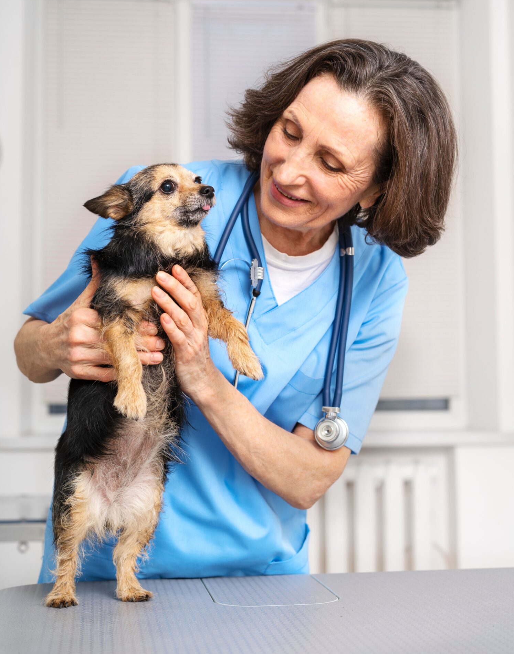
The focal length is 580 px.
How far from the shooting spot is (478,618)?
3.49 ft

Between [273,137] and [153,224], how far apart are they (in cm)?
32

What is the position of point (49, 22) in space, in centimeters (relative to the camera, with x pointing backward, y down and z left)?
(-250, -131, 89)

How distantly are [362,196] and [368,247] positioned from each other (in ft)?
0.51

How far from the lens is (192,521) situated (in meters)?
1.35

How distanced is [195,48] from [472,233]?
4.95 ft

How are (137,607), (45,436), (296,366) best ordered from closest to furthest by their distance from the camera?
(137,607)
(296,366)
(45,436)

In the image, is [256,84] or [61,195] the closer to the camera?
[256,84]

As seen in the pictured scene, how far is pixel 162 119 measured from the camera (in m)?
2.55

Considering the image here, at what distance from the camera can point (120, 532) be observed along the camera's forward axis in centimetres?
122

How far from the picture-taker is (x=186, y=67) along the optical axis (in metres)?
2.62

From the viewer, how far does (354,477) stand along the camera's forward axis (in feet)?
8.04

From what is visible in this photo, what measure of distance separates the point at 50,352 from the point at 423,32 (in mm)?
2324

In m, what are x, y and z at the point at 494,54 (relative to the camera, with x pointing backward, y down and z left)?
(-2.47, -1.16, -1.01)

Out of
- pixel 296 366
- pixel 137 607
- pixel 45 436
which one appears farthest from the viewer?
pixel 45 436

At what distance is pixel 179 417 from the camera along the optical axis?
128 centimetres

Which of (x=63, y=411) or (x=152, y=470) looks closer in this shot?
(x=152, y=470)

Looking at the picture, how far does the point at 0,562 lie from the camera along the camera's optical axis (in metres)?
2.14

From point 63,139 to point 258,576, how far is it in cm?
197

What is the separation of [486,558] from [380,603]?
1.54 meters

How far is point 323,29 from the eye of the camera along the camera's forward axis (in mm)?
2681

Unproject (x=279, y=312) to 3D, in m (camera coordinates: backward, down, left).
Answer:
(-1.40, -0.03, -0.05)

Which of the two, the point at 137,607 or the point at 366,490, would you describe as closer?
the point at 137,607
